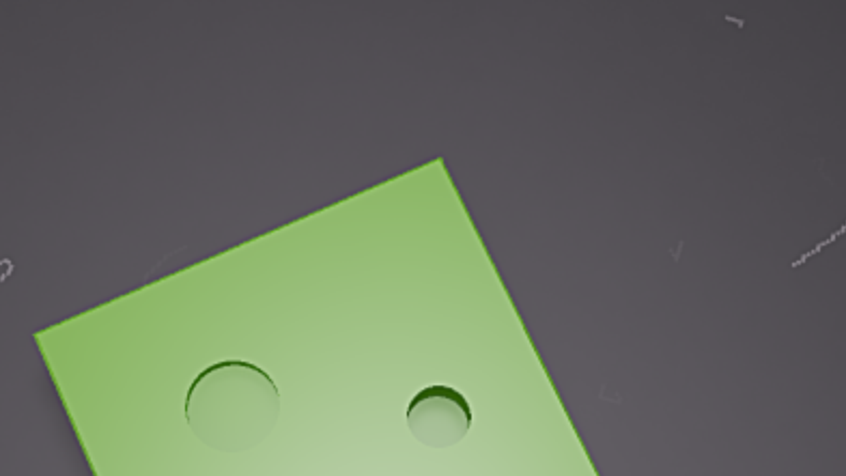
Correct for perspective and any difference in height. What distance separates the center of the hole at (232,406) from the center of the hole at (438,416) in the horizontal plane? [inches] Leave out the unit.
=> 1.2
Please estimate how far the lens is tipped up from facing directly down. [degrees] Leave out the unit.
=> 19
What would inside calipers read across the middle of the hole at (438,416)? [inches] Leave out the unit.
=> 0.4
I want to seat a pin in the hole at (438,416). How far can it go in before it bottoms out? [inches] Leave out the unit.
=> 0.3
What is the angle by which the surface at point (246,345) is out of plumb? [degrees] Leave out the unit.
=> 90
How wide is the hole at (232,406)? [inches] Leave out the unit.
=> 0.6
